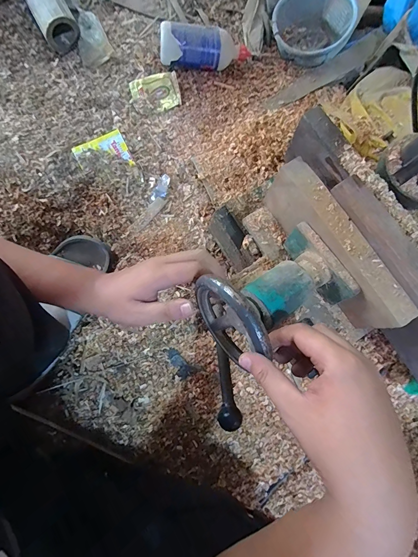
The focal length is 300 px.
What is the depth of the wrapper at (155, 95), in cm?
62.0
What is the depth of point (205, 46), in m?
0.589
